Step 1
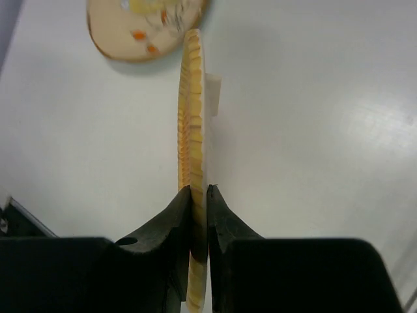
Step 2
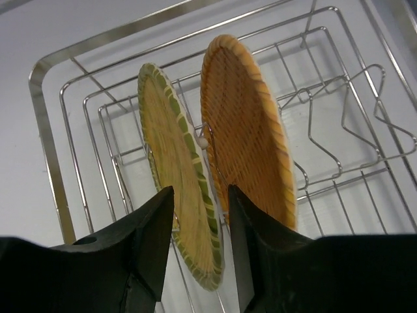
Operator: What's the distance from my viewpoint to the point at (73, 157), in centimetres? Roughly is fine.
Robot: It's about 31 centimeters away.
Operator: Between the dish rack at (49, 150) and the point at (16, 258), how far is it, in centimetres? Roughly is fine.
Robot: ~21 centimeters
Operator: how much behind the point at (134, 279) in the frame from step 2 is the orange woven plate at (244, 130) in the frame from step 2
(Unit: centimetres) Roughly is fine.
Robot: by 13 centimeters
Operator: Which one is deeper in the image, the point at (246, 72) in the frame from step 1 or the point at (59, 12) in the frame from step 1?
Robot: Probably the point at (59, 12) in the frame from step 1.
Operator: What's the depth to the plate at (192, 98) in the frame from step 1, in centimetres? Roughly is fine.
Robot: Somewhere near 14 centimeters.
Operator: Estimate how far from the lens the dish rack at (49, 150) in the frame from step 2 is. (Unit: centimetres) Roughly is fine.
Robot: It's about 21 centimeters away.
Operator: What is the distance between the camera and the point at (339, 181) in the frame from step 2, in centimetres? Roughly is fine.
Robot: The depth is 29 centimeters.
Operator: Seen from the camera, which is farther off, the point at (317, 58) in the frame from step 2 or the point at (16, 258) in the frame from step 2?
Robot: The point at (317, 58) in the frame from step 2 is farther.
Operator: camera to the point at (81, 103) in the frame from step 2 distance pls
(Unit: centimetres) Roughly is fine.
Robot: The depth is 33 centimeters.
